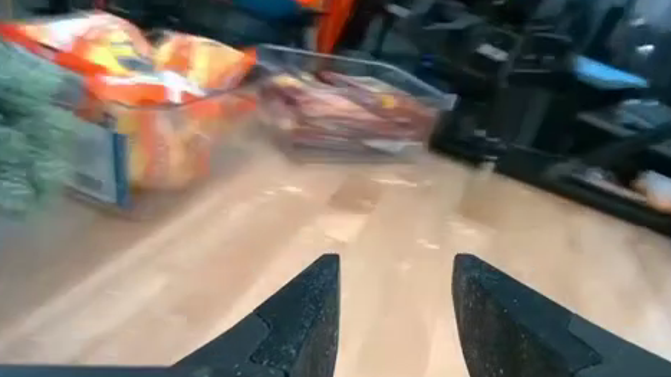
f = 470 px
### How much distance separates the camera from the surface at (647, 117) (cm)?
107.8 cm

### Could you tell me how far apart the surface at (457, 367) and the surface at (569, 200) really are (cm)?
48.4 cm

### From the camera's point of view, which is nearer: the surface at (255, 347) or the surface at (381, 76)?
the surface at (255, 347)

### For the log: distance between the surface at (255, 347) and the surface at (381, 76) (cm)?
65.6 cm

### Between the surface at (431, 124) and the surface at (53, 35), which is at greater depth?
the surface at (431, 124)

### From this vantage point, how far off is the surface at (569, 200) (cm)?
71.6 cm

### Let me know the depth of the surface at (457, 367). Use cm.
33.7 cm

